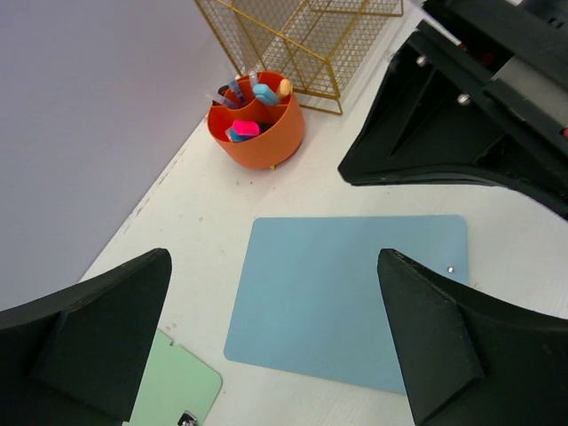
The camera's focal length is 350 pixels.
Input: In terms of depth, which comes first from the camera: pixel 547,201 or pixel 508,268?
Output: The closer one is pixel 547,201.
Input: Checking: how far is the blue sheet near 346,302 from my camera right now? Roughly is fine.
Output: About 453 millimeters from the camera.
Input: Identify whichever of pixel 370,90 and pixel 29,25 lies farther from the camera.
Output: My answer is pixel 370,90.
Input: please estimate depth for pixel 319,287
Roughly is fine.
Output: 476 millimeters.
